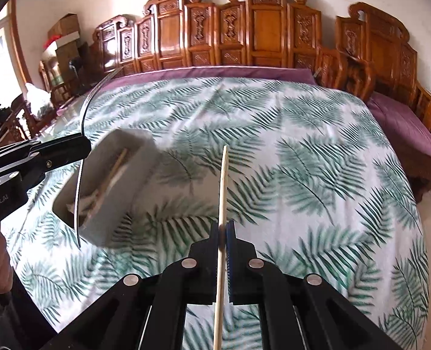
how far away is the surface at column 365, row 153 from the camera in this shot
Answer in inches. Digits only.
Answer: 11.5
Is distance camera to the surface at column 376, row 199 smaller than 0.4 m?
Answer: Yes.
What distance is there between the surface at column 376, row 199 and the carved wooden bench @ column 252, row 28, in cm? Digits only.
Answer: 120.8
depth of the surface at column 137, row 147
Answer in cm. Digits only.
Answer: 35.3
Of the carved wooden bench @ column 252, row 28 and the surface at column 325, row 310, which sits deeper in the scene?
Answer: carved wooden bench @ column 252, row 28
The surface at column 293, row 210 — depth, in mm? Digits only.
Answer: 234
